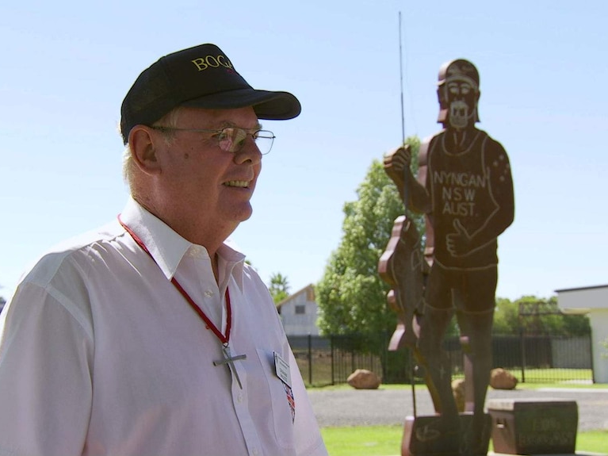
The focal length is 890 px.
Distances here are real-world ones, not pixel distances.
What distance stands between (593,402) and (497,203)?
457 inches

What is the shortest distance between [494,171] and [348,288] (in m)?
21.7

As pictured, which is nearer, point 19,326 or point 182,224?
point 19,326

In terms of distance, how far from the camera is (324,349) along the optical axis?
30.3 m

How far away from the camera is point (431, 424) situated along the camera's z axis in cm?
976

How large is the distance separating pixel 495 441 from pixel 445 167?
336cm

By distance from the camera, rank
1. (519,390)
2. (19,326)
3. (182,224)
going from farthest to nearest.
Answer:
(519,390), (182,224), (19,326)

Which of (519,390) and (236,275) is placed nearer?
(236,275)

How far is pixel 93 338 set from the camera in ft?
6.40

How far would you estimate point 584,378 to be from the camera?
33580mm

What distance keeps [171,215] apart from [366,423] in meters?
13.9

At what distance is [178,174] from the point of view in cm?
230

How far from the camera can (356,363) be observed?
29.7 meters

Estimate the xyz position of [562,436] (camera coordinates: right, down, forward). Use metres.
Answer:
(3.07, 2.48, 10.53)

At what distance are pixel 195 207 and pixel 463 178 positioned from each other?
27.8 feet

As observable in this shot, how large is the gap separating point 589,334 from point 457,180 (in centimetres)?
2587

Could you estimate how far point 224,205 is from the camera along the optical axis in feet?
7.59

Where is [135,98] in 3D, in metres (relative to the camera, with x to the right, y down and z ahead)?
(-0.45, -0.34, 2.36)

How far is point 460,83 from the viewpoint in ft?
34.9

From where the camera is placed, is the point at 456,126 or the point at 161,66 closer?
the point at 161,66

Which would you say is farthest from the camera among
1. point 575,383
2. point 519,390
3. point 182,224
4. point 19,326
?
point 575,383

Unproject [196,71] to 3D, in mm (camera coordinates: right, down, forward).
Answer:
(-279, -408, 2315)

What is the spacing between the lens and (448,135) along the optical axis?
1044cm
